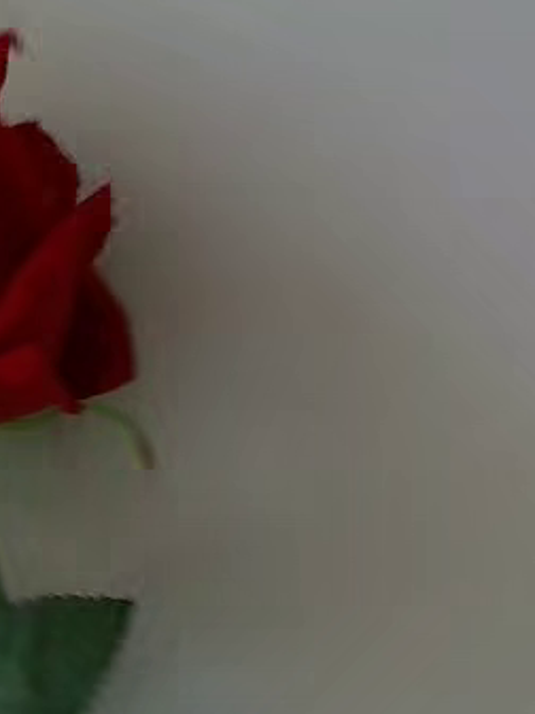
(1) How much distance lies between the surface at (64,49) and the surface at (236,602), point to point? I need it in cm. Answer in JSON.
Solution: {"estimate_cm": 12.1}
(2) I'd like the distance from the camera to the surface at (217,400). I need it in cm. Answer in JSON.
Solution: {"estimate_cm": 17.8}
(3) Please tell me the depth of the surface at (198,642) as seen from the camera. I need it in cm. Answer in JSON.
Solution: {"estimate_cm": 17.5}
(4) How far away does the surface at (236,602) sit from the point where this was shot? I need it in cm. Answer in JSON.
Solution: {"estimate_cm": 17.6}
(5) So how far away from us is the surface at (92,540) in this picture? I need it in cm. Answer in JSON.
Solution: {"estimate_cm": 17.7}
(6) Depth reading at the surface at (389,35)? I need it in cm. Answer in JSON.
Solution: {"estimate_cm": 18.0}
